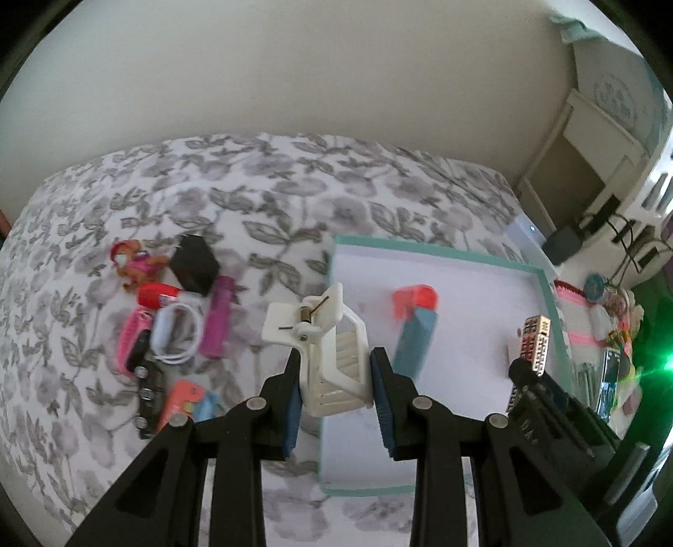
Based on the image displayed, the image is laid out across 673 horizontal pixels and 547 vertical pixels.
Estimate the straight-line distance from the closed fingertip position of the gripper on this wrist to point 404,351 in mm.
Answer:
77

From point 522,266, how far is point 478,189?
0.602 ft

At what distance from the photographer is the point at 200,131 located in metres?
0.393

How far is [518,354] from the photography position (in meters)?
0.233

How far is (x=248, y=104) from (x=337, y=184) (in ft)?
0.846

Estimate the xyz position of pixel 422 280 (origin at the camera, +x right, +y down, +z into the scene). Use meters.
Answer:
(0.093, -0.010, 0.268)

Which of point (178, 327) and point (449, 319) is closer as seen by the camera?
point (178, 327)

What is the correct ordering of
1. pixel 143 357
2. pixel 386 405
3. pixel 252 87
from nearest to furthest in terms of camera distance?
pixel 386 405 < pixel 143 357 < pixel 252 87

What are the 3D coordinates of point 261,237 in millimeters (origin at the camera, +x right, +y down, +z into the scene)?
(-82, -58, 276)

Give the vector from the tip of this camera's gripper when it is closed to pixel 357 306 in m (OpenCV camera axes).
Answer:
(0.022, -0.019, 0.116)

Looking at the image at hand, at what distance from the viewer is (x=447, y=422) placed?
0.217 ft

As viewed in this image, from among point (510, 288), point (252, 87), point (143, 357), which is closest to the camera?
point (143, 357)

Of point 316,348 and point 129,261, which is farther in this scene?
point 129,261

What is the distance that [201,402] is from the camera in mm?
174

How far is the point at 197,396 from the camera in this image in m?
0.174

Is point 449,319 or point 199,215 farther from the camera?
point 199,215

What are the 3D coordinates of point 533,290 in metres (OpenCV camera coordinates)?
(0.278, 0.001, 0.285)

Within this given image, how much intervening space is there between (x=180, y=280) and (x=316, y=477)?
0.701 ft

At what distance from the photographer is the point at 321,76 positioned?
0.333m

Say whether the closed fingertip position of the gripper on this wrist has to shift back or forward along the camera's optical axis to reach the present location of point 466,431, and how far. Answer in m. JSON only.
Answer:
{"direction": "back", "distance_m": 0.064}

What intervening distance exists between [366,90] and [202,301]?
0.424 meters

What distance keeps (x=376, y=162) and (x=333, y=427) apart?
363mm

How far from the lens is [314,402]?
9.6 centimetres

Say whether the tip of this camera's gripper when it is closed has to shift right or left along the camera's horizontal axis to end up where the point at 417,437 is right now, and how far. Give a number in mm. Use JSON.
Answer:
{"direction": "right", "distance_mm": 25}

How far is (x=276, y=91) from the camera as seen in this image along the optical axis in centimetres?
35.1

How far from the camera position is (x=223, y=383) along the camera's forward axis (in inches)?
7.90

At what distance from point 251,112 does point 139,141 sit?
0.280 metres
